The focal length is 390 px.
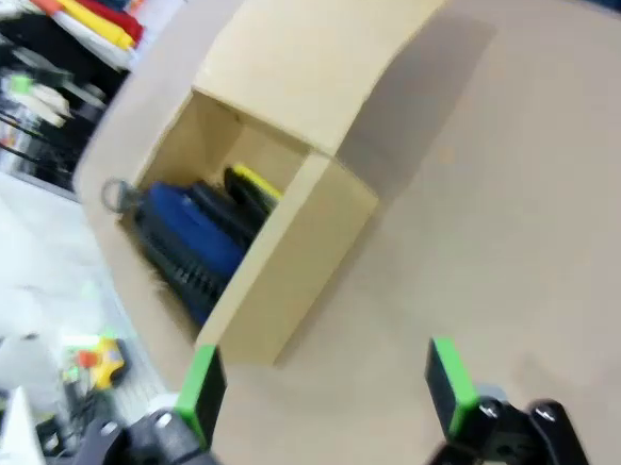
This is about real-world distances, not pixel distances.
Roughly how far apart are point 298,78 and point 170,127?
18.2 cm

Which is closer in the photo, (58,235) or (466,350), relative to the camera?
(466,350)

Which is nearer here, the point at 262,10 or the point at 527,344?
the point at 527,344

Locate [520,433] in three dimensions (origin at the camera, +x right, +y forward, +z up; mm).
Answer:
(62, 91, -59)

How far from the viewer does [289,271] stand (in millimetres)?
295

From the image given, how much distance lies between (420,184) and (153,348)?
373 millimetres

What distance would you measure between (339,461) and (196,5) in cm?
82.7

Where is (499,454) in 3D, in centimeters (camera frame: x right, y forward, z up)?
(5.7, 9.3, -6.7)

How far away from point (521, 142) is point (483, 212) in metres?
0.067

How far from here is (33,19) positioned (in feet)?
3.847

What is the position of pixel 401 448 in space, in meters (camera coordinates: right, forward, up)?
(0.068, 0.257, -0.164)

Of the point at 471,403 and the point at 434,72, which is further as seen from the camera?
the point at 434,72

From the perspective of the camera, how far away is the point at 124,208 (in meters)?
0.410

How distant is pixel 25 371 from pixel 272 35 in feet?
8.135

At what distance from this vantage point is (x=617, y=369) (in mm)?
188

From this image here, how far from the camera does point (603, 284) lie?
0.689 feet

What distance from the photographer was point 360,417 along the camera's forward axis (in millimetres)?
283

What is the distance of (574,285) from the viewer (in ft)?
0.731

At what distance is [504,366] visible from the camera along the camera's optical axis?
23.6 centimetres

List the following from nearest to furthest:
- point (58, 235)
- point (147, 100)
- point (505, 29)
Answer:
point (505, 29) → point (147, 100) → point (58, 235)

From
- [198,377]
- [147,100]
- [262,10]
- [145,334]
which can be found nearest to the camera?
[198,377]

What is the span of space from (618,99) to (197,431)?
0.353 metres

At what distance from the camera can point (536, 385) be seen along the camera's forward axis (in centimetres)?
21.8
